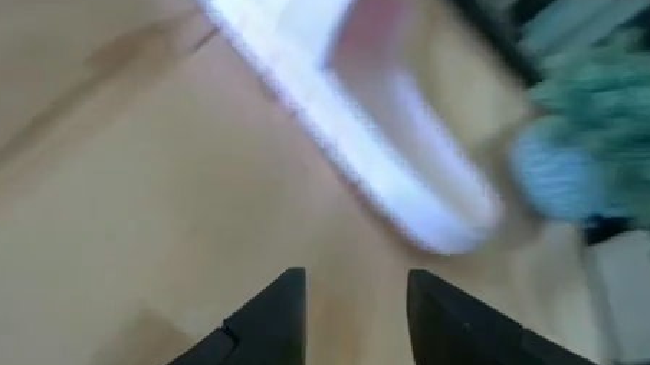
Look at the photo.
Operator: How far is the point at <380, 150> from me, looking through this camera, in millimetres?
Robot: 231 mm
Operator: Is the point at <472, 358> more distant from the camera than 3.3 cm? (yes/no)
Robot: yes
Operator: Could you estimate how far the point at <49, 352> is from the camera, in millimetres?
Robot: 120 mm
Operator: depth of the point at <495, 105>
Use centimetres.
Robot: 50.1 cm
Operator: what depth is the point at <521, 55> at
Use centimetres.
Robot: 63.4 cm
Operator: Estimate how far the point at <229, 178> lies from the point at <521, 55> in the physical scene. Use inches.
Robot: 22.0 in
